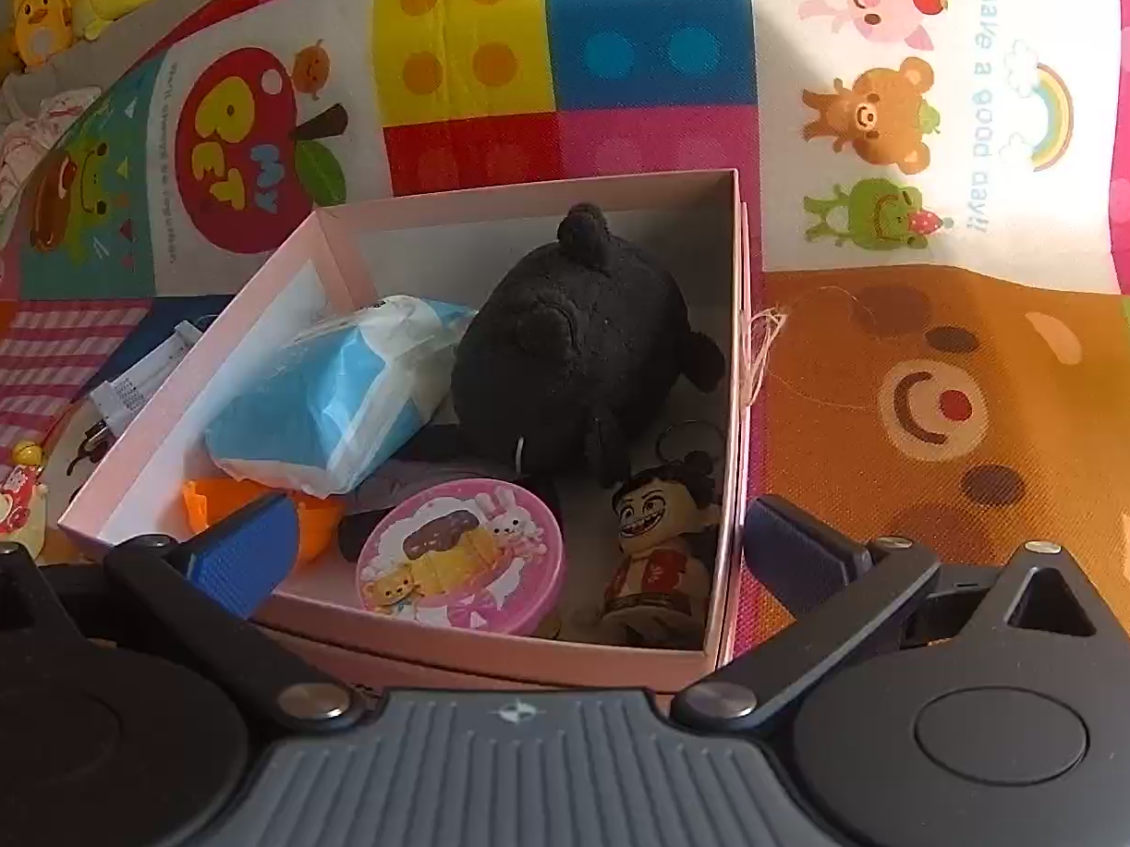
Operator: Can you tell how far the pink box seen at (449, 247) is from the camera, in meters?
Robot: around 0.304 meters
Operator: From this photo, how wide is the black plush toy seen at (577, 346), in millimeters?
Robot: around 86 millimeters
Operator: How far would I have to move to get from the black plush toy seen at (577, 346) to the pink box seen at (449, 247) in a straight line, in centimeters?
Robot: around 12.6 centimeters
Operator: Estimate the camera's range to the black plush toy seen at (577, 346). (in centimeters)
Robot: around 19.5 centimeters
